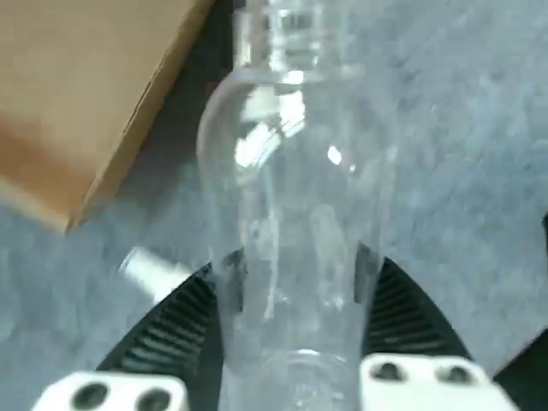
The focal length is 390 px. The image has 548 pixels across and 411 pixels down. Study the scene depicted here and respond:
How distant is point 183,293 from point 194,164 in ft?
0.36

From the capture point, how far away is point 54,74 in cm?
19.7

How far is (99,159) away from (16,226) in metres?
0.07

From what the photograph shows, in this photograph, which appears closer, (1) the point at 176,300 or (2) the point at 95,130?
(1) the point at 176,300

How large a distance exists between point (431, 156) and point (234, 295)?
0.13 meters

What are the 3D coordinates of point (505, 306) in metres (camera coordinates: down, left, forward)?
(0.058, -0.131, 0.219)

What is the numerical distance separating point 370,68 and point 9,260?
0.755 ft

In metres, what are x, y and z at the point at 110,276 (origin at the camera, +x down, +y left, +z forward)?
(0.043, 0.097, 0.230)

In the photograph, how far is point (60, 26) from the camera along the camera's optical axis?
0.19m

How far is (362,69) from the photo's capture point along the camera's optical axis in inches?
7.26

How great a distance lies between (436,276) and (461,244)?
0.90 inches

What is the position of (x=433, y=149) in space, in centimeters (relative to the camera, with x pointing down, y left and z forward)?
(-2.8, -8.1, 19.8)

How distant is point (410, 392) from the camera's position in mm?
71

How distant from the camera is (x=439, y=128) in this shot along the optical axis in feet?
0.64

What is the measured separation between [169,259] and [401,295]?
154 mm

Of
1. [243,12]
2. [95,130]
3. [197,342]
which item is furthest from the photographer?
[95,130]

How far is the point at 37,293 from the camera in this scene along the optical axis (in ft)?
0.78

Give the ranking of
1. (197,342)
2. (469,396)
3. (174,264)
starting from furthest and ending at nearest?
1. (174,264)
2. (197,342)
3. (469,396)

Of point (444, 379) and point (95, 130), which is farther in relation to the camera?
point (95, 130)

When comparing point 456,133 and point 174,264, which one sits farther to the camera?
point 174,264

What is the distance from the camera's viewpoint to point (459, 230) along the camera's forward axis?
0.21m

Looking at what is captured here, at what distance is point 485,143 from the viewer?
196 mm

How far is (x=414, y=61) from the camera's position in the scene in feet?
0.61
